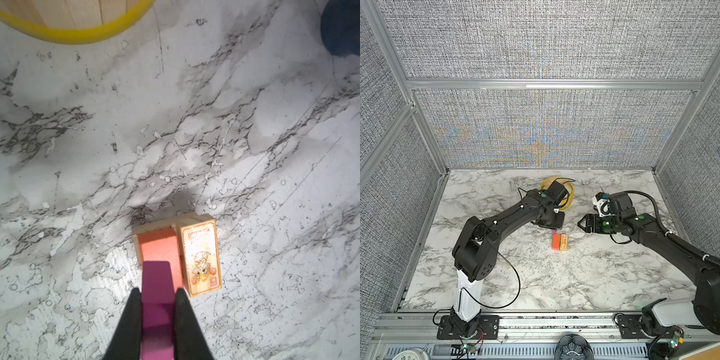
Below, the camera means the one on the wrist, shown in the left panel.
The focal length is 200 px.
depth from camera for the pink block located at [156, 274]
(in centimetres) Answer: ~10.0cm
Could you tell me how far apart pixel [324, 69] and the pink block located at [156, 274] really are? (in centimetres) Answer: ~22.9cm
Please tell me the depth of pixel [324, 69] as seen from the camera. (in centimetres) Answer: ~20.7cm
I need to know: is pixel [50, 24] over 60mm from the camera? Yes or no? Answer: Yes
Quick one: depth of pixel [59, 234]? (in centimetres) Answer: ~15.5cm
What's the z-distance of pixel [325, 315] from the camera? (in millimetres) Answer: ~261mm
